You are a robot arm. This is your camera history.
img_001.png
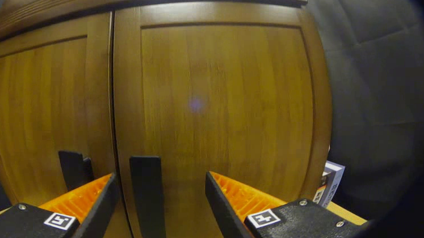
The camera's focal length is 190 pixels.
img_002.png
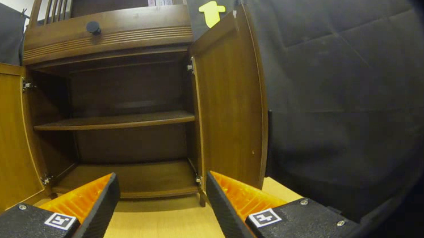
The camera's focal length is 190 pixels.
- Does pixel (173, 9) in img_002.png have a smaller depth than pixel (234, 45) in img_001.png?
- No
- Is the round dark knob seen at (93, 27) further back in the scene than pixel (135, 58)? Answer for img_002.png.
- No
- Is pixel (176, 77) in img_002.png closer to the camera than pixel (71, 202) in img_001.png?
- No
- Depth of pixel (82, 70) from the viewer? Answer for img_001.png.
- ~6.4 inches
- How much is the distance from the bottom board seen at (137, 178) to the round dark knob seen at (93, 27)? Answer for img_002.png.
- ~24.0 inches
